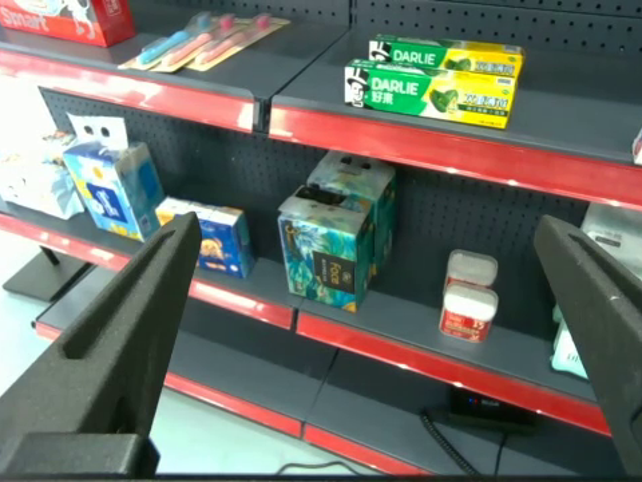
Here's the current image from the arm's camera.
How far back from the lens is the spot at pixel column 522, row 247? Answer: ~31.1 inches
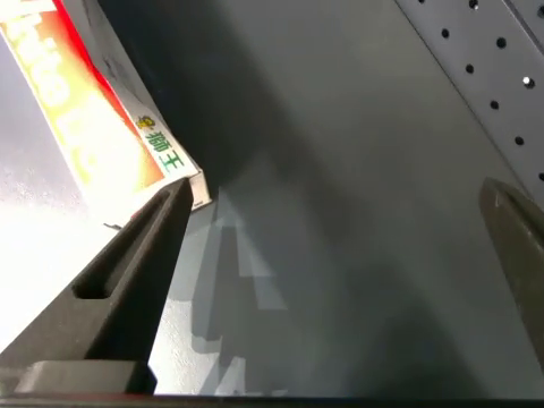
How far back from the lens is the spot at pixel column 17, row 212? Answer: ~6.4 inches
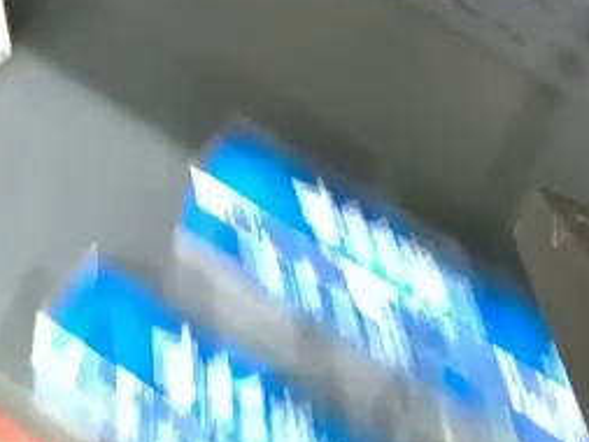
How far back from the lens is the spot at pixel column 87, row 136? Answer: ~13.2 inches
